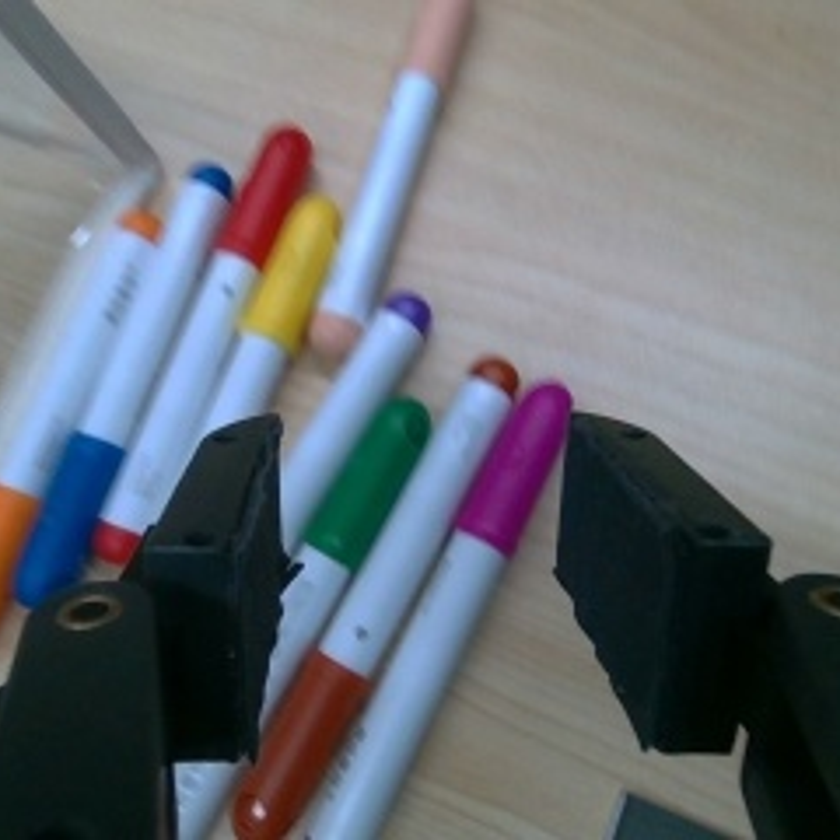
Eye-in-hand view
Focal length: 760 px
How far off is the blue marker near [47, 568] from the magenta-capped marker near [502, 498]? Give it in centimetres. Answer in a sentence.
The actual distance between the magenta-capped marker near [502, 498] and the blue marker near [47, 568] is close to 12 centimetres.
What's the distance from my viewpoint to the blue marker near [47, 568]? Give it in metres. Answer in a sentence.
Relative to the camera, the blue marker near [47, 568] sits at a depth of 0.20 metres.
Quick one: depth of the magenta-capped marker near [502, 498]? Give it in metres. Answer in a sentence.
The magenta-capped marker near [502, 498] has a depth from the camera of 0.19 metres.
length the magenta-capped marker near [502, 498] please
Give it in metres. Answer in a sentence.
From one end to the other, the magenta-capped marker near [502, 498] is roughly 0.05 metres.
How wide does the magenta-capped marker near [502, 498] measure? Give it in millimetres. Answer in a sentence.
A grasp on the magenta-capped marker near [502, 498] requires a jaw opening of about 16 millimetres.
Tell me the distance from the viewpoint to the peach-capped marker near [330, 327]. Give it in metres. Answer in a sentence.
The distance from the camera to the peach-capped marker near [330, 327] is 0.21 metres.
